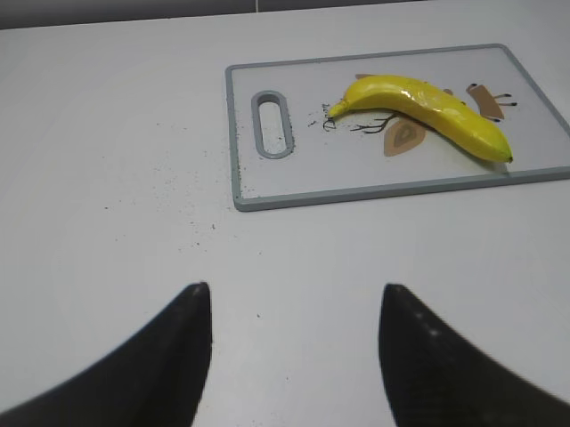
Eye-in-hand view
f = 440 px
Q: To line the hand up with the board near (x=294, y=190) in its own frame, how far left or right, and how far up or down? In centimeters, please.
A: right: 0.3 cm; down: 6.7 cm
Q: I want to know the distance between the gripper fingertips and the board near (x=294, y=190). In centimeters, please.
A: 30.8 cm
